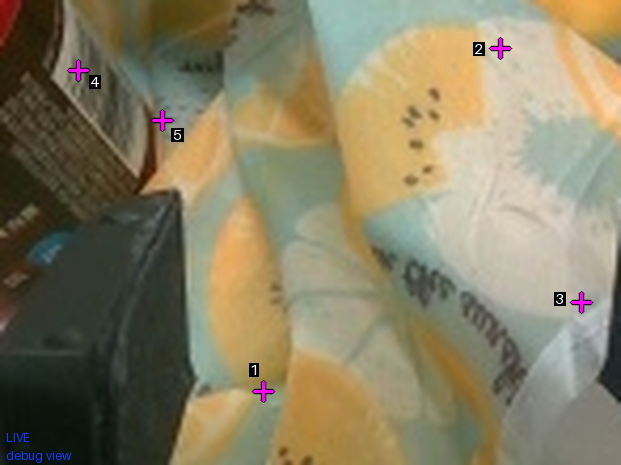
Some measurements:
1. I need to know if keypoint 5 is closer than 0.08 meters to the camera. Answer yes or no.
No.
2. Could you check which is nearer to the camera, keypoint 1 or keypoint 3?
Keypoint 3.
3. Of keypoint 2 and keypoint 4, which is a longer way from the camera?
Keypoint 4.
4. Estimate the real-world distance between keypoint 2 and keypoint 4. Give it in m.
~0.083 meters.
